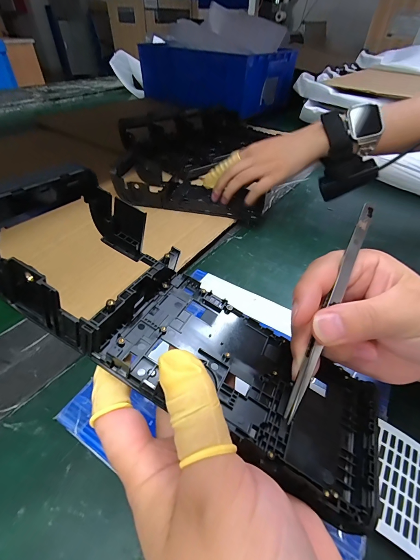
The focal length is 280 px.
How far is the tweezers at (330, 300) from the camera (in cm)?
15.4
